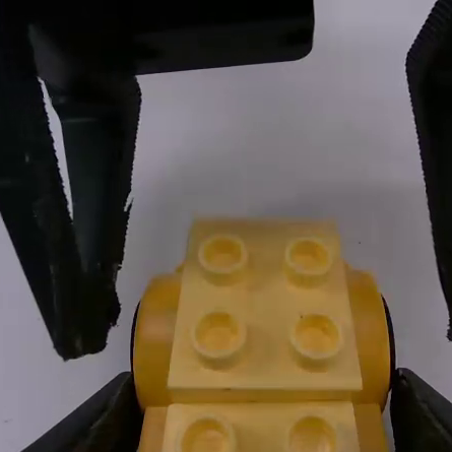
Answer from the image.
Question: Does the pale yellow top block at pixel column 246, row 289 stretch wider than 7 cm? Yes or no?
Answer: no

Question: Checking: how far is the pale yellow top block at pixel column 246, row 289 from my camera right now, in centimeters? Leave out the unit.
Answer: 7.8

